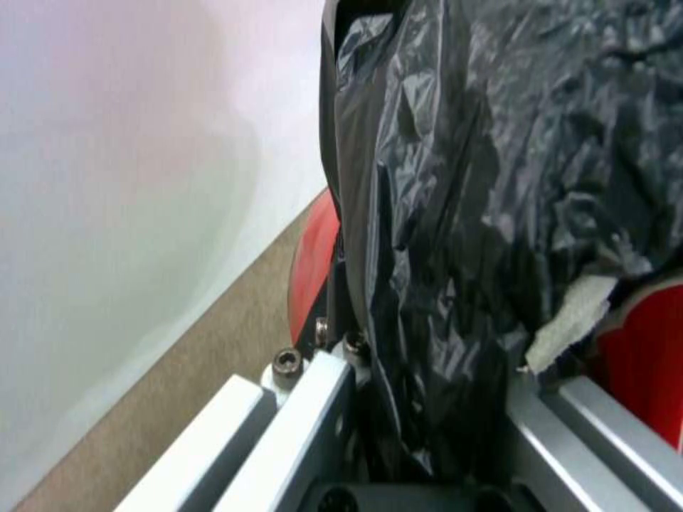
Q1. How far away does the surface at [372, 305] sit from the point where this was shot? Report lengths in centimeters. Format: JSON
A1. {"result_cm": 8.1}

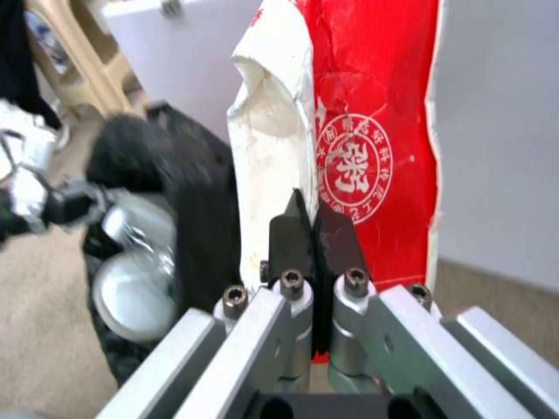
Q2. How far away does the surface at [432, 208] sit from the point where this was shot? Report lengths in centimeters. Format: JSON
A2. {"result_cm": 15.8}

